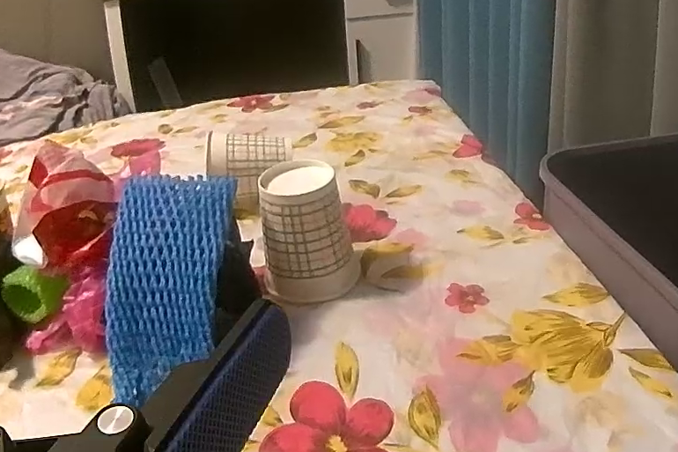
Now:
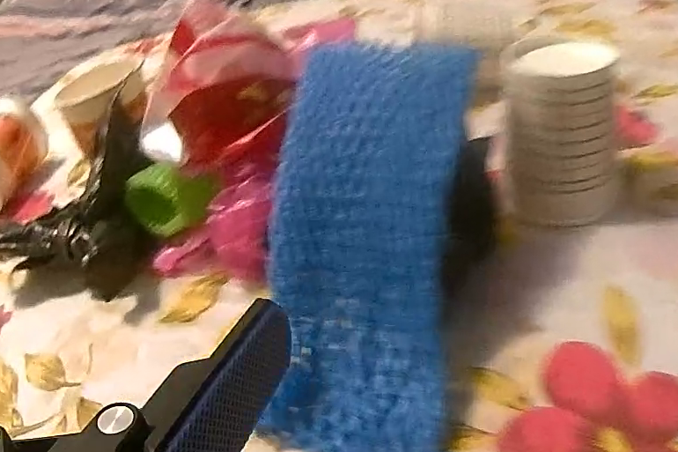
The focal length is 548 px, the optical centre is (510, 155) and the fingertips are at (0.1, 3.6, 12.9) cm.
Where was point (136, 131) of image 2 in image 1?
[5, 241]
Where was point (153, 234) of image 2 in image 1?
[24, 321]
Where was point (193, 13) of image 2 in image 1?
[43, 150]
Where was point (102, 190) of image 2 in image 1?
out of view
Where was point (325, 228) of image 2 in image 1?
[140, 308]
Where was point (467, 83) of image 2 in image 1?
[230, 203]
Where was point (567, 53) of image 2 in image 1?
[303, 175]
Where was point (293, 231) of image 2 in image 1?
[120, 311]
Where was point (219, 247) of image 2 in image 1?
[73, 327]
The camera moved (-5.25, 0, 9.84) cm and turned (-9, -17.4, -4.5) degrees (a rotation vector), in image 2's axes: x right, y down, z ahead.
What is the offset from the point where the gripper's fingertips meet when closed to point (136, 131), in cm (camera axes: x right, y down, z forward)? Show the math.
Same point in image 1: (5, 241)
Lens distortion: too large to triangulate
Depth ≈ 25.4 cm
Right of the camera ≈ -21.0 cm
Down from the camera ≈ -1.3 cm
Offset = (right, down, depth) - fingertips = (-21.0, -1.3, 25.4) - (0.1, 3.6, 12.9) = (-21.1, -4.9, 12.5) cm
Between the fingers? no
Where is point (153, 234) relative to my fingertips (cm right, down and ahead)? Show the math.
Same point in image 1: (24, 321)
Lens distortion: too large to triangulate
Depth ≈ 25.0 cm
Right of the camera ≈ -19.5 cm
Down from the camera ≈ 4.3 cm
Offset = (right, down, depth) - fingertips = (-19.5, 4.3, 25.0) - (0.1, 3.6, 12.9) = (-19.6, 0.7, 12.1) cm
Between the fingers? no
